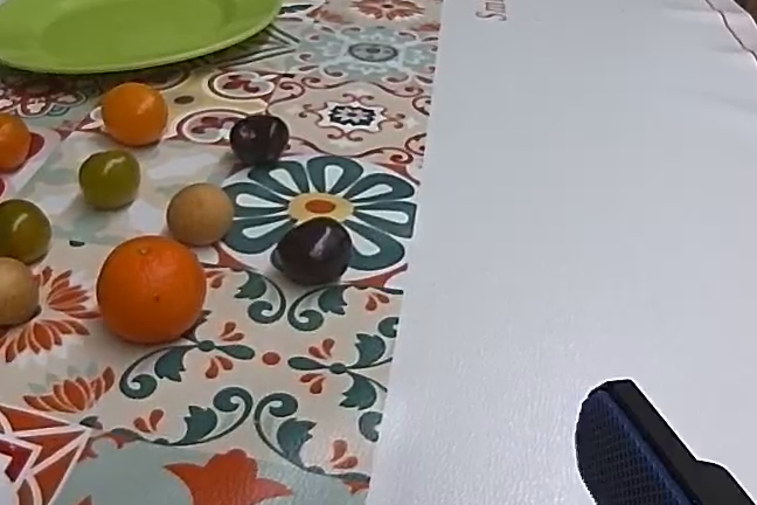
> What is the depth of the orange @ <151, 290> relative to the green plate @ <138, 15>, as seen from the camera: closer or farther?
closer
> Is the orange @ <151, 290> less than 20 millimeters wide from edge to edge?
no
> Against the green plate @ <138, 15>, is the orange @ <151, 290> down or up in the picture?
down
